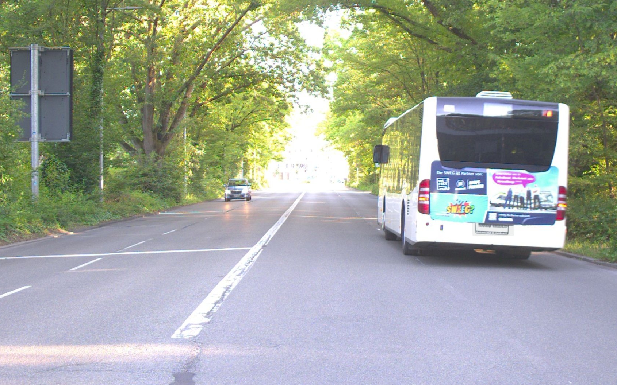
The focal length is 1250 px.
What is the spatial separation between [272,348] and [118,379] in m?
2.06

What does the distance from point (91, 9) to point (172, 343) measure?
4117 cm

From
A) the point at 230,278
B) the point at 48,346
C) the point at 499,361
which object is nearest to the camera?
the point at 499,361

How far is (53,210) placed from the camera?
36882mm

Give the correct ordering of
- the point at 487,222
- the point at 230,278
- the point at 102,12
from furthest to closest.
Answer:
the point at 102,12 → the point at 487,222 → the point at 230,278

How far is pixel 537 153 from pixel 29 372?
481 inches

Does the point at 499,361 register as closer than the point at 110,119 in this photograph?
Yes

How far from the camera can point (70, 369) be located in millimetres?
10034

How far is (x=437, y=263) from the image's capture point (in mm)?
22042

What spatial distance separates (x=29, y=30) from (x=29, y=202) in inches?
606

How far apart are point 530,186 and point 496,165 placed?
65 centimetres

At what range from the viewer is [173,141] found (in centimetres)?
6720

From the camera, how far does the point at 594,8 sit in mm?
26826

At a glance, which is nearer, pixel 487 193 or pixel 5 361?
pixel 5 361

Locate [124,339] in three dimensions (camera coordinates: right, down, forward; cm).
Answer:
(-174, 138, 1186)

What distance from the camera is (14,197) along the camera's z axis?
107 ft

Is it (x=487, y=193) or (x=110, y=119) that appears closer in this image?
(x=487, y=193)

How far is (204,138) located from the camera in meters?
77.6

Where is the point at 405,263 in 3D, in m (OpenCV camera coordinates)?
(1.70, 1.23, 21.90)

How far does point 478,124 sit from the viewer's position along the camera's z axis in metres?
20.4

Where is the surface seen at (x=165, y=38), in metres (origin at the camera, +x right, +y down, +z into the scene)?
(-7.25, -7.73, 63.24)

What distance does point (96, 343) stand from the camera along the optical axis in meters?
11.5

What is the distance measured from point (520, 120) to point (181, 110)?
49.1 metres
